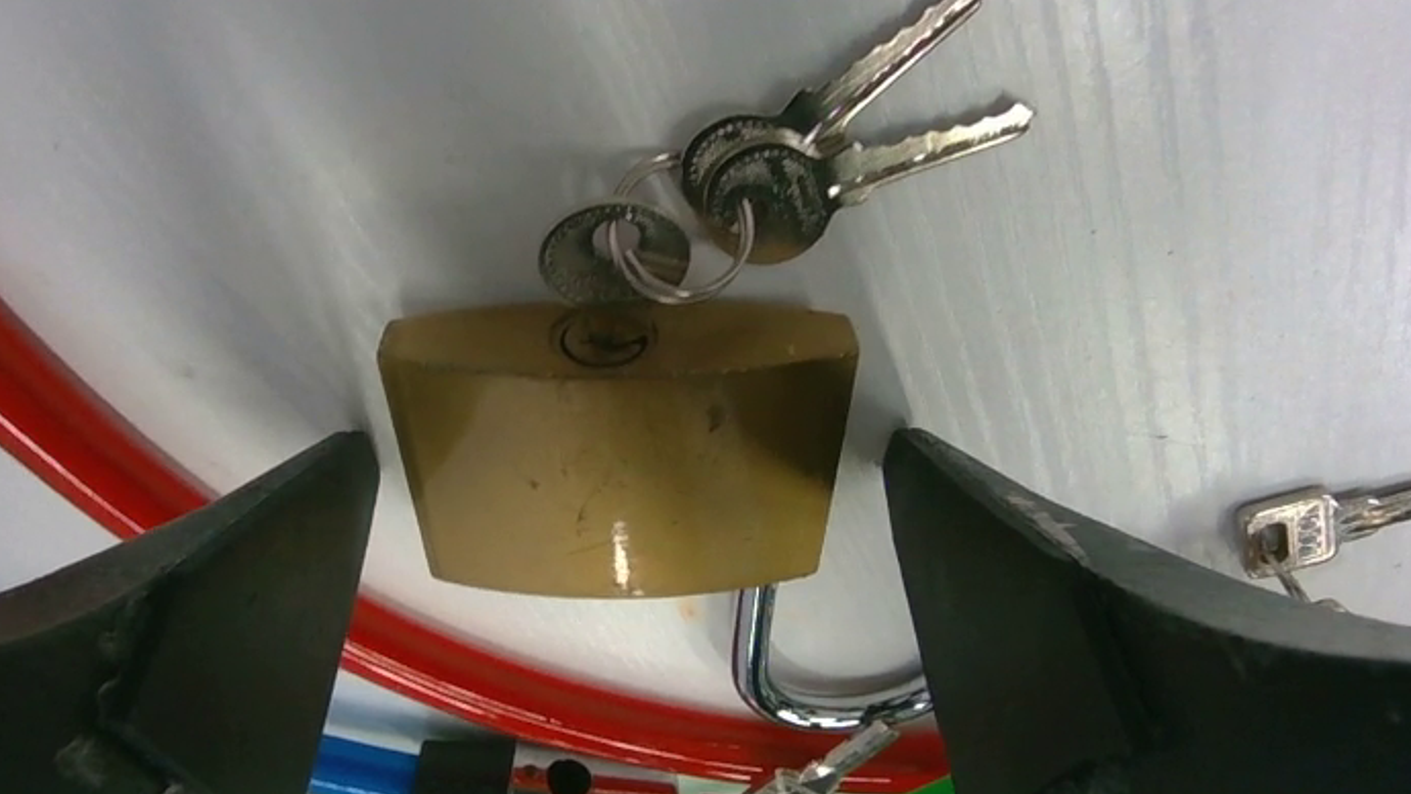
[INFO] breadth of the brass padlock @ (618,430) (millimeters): 66
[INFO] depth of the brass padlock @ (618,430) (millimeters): 125
